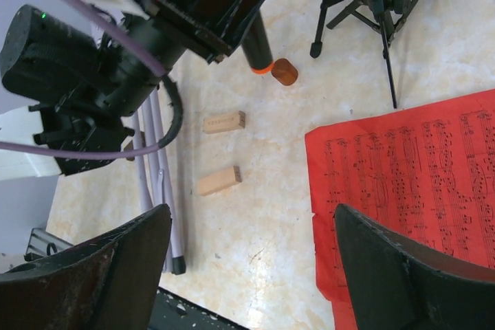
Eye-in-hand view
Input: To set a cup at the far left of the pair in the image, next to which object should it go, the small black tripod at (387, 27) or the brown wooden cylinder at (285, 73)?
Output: The brown wooden cylinder
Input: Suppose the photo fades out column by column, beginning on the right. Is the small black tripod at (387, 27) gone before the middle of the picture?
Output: Yes
